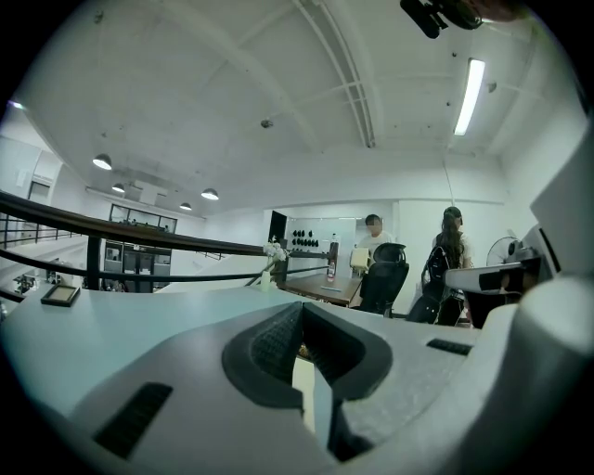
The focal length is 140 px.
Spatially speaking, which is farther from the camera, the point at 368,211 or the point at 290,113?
the point at 368,211

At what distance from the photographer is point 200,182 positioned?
429.6 cm

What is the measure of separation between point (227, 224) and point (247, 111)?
3.918 metres

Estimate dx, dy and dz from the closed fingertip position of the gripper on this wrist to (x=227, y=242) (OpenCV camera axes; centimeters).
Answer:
(-46.1, -0.3, 73.1)

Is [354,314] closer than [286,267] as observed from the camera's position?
Yes

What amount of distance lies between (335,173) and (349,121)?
1.099 m

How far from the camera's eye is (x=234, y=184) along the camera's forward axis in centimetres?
458.3

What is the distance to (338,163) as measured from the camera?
2823 millimetres

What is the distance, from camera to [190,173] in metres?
3.730

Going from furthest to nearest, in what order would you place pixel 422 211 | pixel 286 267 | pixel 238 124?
pixel 238 124 → pixel 422 211 → pixel 286 267

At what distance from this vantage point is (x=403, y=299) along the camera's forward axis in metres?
1.926

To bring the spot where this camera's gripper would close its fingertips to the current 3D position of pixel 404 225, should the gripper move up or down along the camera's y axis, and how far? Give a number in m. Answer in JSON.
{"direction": "up", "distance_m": 0.209}

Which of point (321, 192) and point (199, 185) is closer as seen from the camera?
point (321, 192)

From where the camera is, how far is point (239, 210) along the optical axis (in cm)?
440.6

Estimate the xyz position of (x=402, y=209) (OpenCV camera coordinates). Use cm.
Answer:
(184.9, -45.7, 214.3)

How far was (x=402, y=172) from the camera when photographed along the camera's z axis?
2.134 m

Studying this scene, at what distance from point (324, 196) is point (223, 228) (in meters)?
4.167

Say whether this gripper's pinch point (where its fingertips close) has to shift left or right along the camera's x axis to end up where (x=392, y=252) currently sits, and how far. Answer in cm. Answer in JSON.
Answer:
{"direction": "right", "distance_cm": 67.4}

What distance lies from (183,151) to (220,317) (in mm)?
4404

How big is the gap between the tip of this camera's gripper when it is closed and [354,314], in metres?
0.588

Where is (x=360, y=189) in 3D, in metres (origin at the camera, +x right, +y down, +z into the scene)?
(1.204, -0.877, 2.519)

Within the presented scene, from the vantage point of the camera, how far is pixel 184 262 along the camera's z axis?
5.299 meters

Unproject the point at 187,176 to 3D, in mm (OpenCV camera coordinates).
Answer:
(-3807, -2006, 3884)

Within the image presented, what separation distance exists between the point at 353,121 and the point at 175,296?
10.734 feet

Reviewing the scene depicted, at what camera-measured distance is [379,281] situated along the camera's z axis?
86.9 cm

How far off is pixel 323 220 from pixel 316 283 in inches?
144.72

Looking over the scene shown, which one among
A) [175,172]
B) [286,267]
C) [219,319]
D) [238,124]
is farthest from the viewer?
[175,172]
